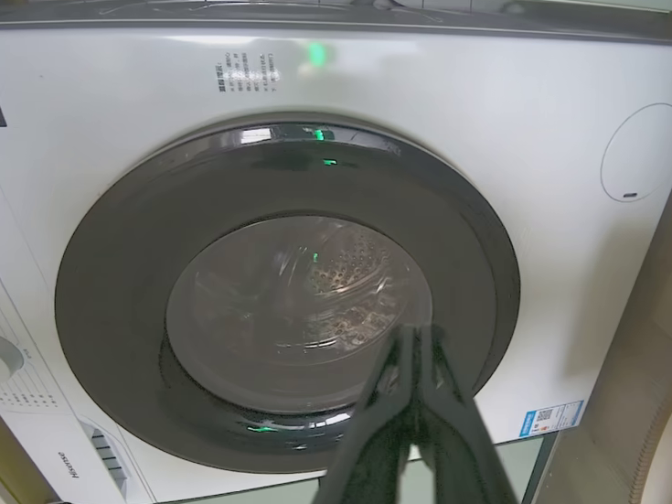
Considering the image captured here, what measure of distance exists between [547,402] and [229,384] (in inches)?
17.43

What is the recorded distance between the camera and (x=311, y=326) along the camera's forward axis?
549mm

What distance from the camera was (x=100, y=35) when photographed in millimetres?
394

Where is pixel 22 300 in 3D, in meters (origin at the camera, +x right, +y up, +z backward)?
(-0.307, -0.048, -0.493)

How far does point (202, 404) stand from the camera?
1.825ft

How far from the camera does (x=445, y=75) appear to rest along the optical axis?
0.404 meters

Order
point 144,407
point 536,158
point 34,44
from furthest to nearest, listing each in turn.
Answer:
point 144,407 → point 536,158 → point 34,44

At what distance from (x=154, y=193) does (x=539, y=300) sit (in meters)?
0.433

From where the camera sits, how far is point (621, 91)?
40.8cm

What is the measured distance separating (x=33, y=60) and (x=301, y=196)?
9.02 inches

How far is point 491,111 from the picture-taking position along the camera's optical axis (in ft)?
1.369

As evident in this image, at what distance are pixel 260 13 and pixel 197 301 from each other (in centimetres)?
28.5

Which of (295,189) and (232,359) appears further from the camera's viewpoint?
(232,359)

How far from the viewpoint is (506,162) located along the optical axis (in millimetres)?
441

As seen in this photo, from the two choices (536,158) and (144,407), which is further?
(144,407)

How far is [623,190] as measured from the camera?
0.459 metres

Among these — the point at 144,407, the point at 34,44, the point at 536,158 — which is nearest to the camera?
the point at 34,44

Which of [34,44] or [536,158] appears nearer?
[34,44]

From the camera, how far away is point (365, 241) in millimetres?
481

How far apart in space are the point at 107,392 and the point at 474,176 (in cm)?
45.4

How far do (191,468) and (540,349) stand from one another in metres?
0.498

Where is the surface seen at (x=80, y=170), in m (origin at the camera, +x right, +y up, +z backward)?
(-0.228, 0.073, -0.448)

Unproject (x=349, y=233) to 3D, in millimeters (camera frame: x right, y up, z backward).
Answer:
(15, 19, -473)
